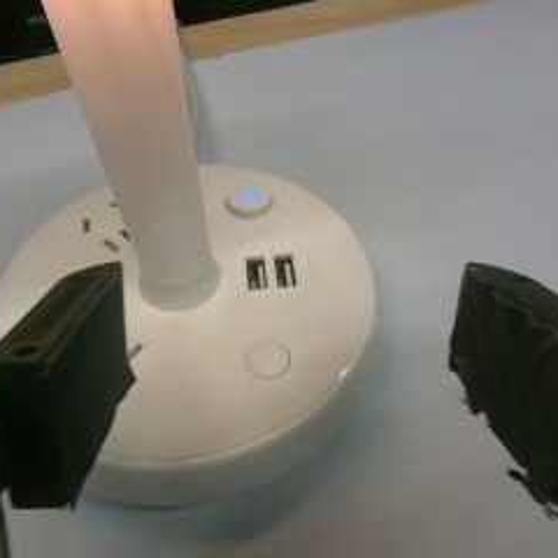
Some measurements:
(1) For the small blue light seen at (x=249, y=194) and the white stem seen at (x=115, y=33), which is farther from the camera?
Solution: The small blue light.
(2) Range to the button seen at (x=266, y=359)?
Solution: 13.4 cm.
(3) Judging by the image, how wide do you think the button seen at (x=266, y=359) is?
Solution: 1.2 cm.
